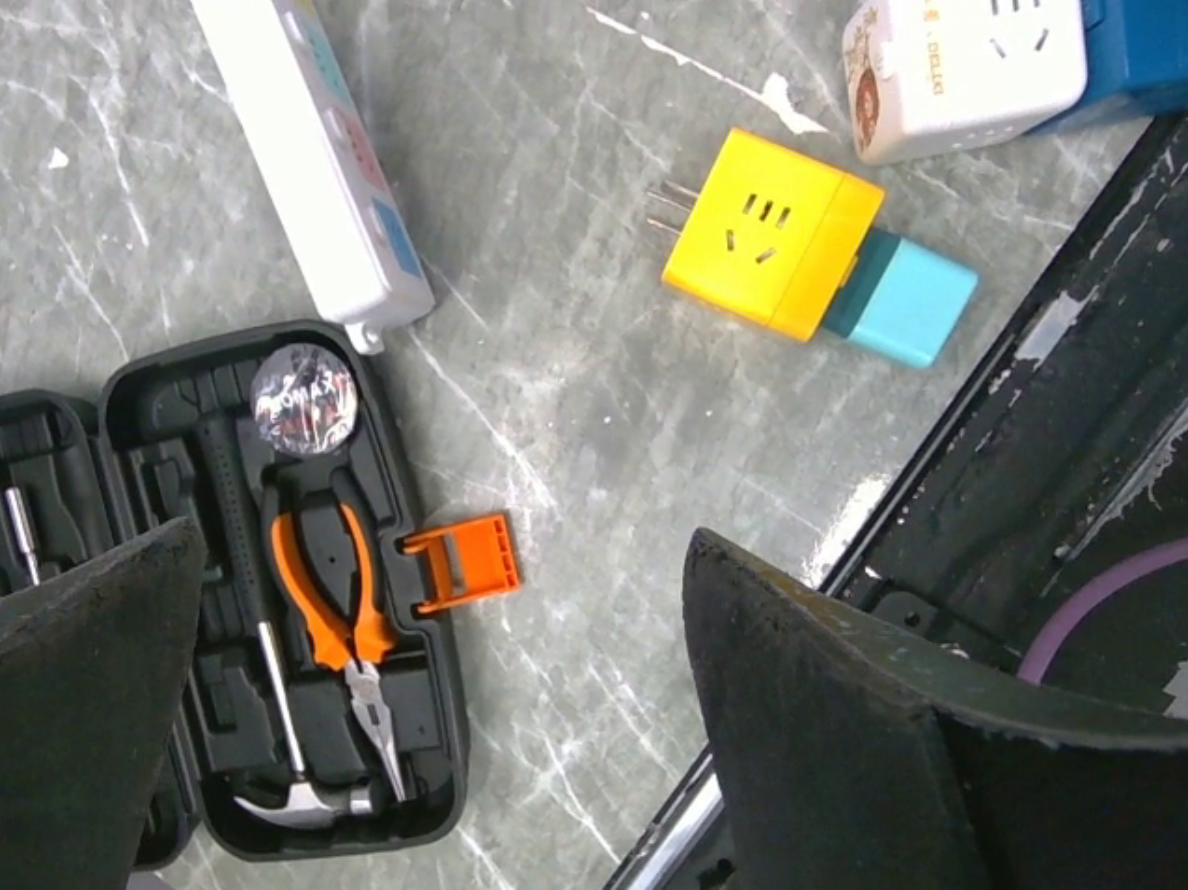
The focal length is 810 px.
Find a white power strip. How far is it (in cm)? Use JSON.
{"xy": [265, 36], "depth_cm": 30.2}
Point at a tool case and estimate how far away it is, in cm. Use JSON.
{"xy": [107, 465], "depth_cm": 39.5}
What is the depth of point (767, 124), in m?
0.34
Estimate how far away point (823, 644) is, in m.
0.09
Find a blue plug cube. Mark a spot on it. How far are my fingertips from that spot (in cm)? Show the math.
Where the fingertips would meet: at (442, 542), depth ~ 14.9 cm
Blue plug cube: at (897, 306), depth ~ 29.6 cm
Ahead = object depth - fingertip depth = 29.6 - 14.9 = 14.7 cm
Right of the fingertips ~ 16.2 cm
Down from the fingertips ~ -6.9 cm
Total distance = sqrt(ahead**2 + right**2 + down**2) = sqrt(14.7**2 + 16.2**2 + (-6.9)**2) = 22.9 cm
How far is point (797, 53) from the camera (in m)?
0.33
